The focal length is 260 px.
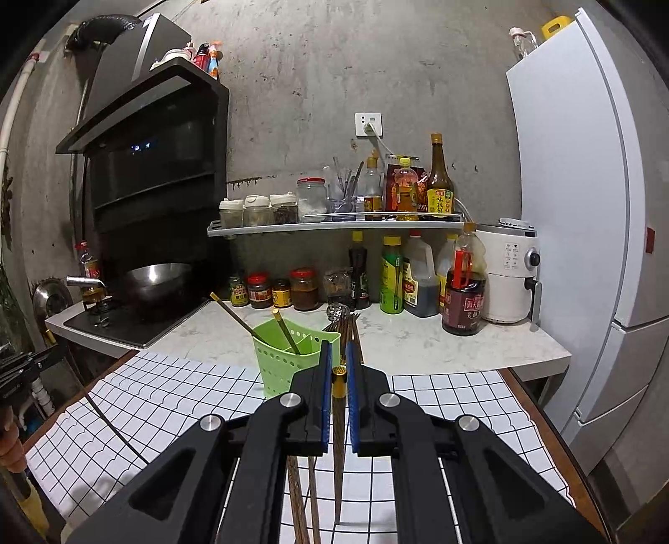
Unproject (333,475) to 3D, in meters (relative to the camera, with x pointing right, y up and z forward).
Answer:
(-0.006, -0.254, 0.278)

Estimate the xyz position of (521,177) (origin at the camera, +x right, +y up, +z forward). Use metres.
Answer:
(0.666, 0.394, 0.698)

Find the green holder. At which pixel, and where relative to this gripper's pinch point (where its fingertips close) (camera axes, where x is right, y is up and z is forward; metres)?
(284, 360), offset (-0.082, -0.078, 0.249)

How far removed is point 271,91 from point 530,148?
937mm

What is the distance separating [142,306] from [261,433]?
0.914 m

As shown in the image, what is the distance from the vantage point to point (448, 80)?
639 millimetres

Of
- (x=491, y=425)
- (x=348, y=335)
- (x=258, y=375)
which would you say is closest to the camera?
(x=491, y=425)

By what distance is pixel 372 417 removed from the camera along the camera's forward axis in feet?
0.243

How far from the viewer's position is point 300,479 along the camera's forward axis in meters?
0.271

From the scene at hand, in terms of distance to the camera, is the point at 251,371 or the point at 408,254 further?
the point at 408,254

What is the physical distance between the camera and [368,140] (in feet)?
2.477

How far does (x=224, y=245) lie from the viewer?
35.05 inches

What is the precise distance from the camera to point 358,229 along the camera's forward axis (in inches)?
32.13

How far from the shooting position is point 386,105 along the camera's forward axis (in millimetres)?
705

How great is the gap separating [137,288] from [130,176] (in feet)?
1.884

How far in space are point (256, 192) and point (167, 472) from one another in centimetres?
92.0

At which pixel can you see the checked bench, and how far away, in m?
[439,402], 0.406 m

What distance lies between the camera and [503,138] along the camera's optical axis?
26.68 inches

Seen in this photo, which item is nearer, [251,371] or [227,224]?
[251,371]
